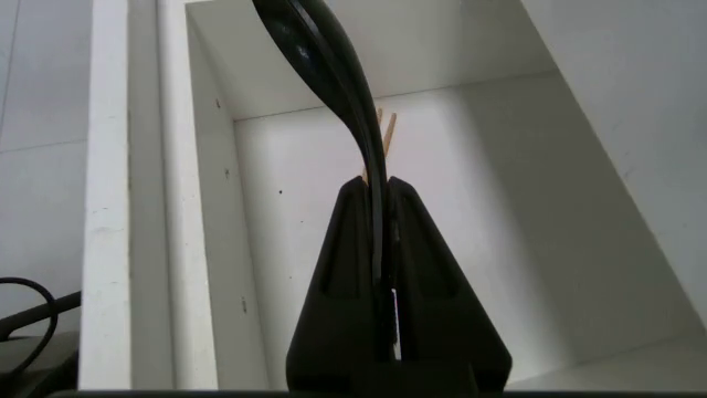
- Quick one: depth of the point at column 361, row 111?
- 10.7 centimetres.
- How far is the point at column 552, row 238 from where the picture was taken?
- 32.7 centimetres.
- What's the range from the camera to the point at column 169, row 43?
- 22.6 centimetres.
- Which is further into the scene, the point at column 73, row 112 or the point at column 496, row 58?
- The point at column 73, row 112.
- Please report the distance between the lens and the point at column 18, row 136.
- 76.1 centimetres.
